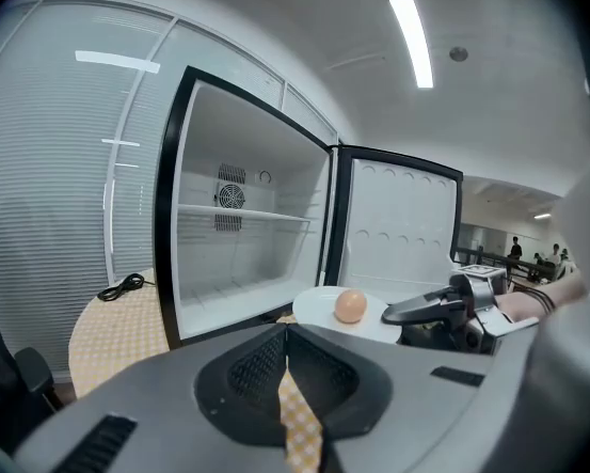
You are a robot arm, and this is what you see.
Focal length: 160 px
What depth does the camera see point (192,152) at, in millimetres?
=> Its depth is about 338mm.
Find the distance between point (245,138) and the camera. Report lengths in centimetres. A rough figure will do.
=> I'd estimate 35cm.
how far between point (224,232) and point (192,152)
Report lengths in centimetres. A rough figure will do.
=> Close to 24cm.
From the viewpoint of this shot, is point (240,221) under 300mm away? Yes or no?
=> no
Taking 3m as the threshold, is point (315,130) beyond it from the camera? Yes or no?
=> no
